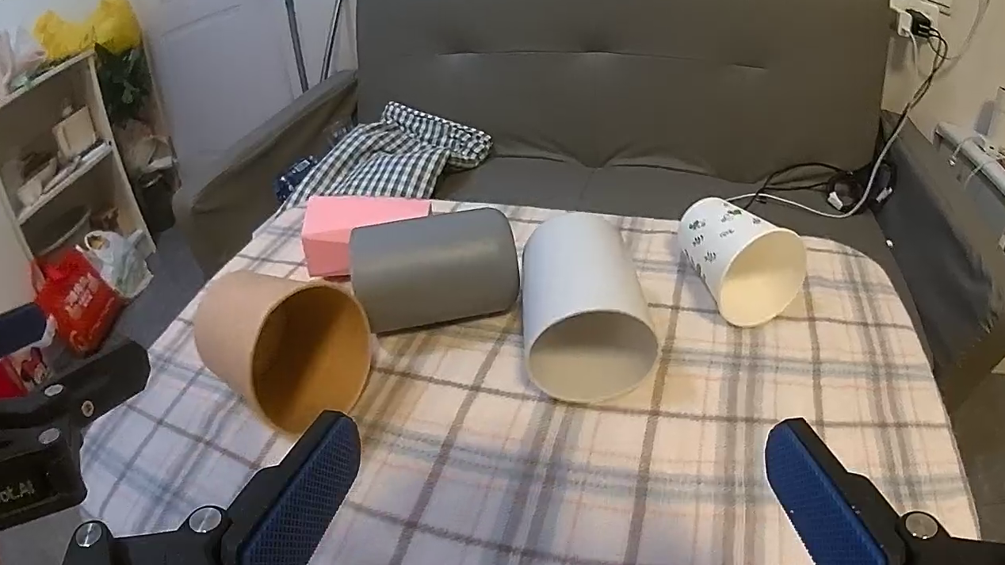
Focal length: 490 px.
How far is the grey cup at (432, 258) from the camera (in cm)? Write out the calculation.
True span: about 6.9 cm
Endpoints: (424, 216), (445, 325)
Span in pixels = sqrt((445 - 424)^2 + (325 - 216)^2) = 111 px
Distance = focal length * true span / span in pixels = 490 * 6.9 / 111 = 30.5 cm
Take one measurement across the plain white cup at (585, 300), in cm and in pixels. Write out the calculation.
True span: about 11.6 cm
Endpoints: (574, 212), (598, 401)
Span in pixels = sqrt((598 - 574)^2 + (401 - 212)^2) = 191 px
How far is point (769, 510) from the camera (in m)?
0.208
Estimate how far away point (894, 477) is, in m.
0.212
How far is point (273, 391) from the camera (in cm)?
26.5
